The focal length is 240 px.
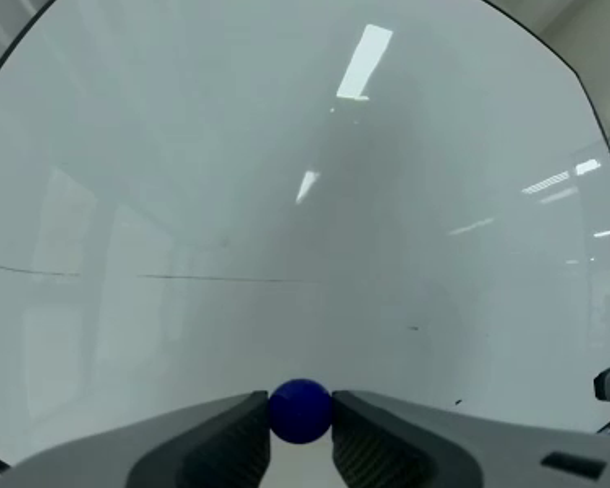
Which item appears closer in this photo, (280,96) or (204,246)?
(204,246)

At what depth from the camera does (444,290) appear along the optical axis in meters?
0.183

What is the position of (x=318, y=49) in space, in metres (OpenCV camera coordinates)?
(0.013, -0.196, 0.219)

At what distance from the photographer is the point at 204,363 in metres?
0.146

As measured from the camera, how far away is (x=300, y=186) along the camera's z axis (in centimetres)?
18.2

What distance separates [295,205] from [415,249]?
0.328 ft

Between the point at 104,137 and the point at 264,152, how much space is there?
139 mm

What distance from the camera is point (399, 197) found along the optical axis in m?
0.194

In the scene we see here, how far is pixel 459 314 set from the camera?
0.181 meters

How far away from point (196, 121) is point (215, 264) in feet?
0.389

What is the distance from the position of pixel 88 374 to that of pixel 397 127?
32.3 cm

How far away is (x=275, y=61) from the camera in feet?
0.681

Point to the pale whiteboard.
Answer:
[269,156]

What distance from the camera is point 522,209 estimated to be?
0.221m

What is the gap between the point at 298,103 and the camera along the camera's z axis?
0.653 ft

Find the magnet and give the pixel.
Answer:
(301,410)

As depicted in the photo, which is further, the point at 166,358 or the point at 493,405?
the point at 493,405

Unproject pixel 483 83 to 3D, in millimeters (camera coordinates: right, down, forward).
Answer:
(231, -216, 258)
